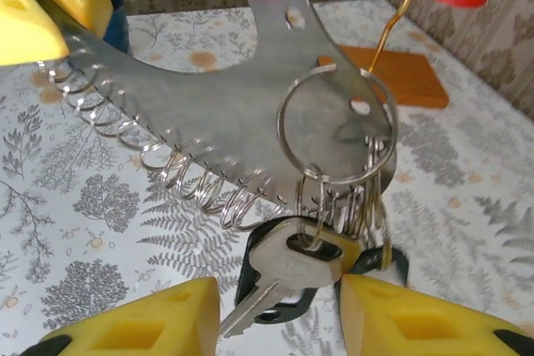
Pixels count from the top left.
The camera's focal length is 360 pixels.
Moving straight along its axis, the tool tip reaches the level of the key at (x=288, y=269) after 7 mm.
